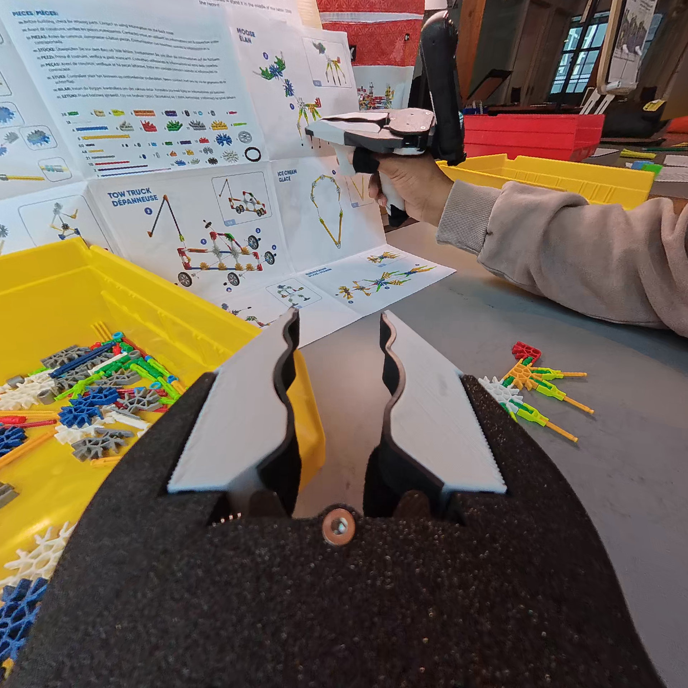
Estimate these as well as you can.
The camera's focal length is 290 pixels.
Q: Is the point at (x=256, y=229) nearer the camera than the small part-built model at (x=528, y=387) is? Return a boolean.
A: false
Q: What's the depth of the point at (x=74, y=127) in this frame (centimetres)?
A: approximately 25.6 cm
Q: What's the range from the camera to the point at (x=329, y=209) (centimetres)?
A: approximately 43.6 cm
